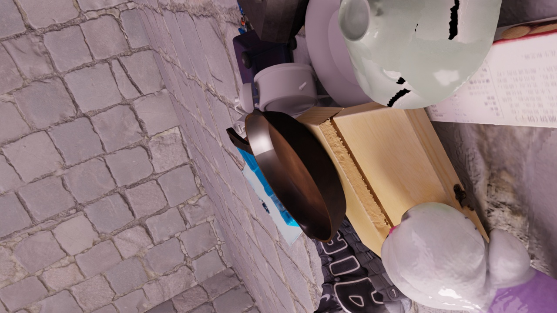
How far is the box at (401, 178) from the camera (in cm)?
53.4
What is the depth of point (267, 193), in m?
0.875
